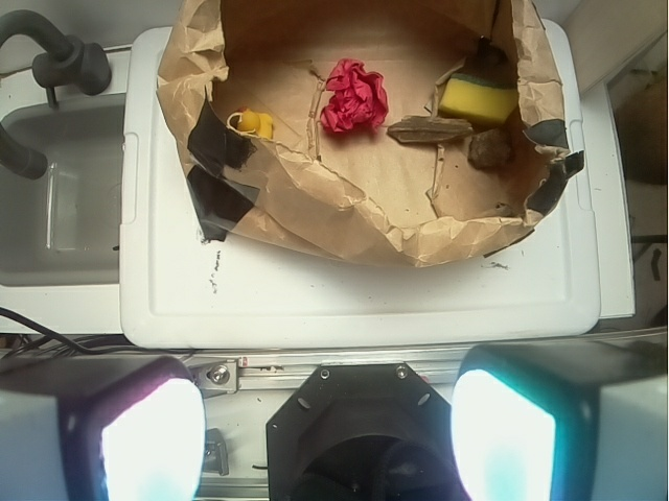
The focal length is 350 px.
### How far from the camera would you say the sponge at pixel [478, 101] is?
26.6 cm

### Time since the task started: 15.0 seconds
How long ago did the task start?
The task started 15.0 seconds ago.

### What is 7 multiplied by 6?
7 multiplied by 6 is 42.

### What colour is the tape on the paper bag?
Black

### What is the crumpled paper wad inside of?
The crumpled paper wad is inside an open brown paper bag.

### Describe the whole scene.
An open paper bag patched with dark tape rests on a white plastic surface, holding a few small items such as a crumpled wad, a sponge, a toy duck and some woody pieces. A sink with a dark faucet is at the left. Two brightly glowing parts of the gripper show at the bottom.

